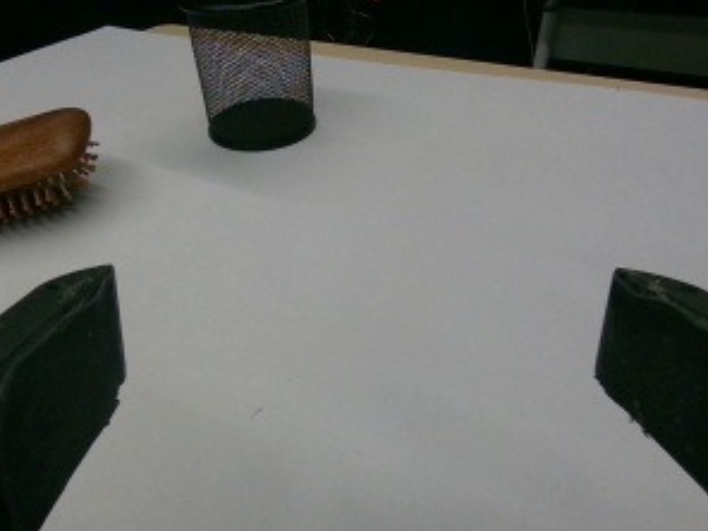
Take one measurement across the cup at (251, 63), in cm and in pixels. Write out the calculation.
Physical span ≈ 7.6 cm
Edges: (198, 66), (310, 60)
Span in the image = sqrt((310 - 198)^2 + (66 - 60)^2) = 112 px
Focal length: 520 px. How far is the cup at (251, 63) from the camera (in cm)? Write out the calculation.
Distance = focal length * physical span / span in the image = 520 * 7.6 / 112 = 35.3 cm
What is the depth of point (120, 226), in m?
0.31
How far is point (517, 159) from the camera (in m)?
0.34
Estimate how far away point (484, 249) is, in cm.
26.9
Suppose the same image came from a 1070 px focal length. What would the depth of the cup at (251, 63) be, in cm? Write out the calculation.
Distance = focal length * physical span / span in the image = 1070 * 7.6 / 112 = 72.6 cm
